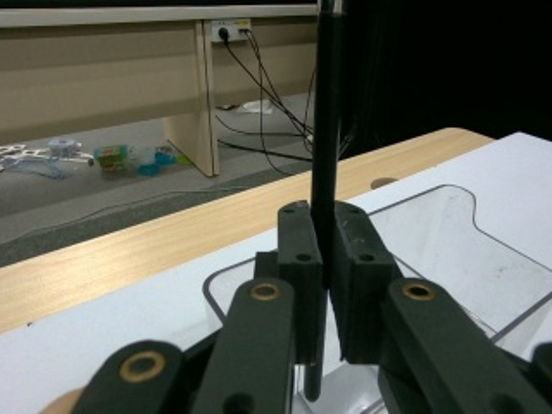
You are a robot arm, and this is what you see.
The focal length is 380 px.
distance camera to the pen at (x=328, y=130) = 0.09 m.
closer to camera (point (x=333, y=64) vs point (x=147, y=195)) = Point (x=333, y=64).
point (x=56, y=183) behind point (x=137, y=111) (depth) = 0.30 m.
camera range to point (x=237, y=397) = 0.05 m.
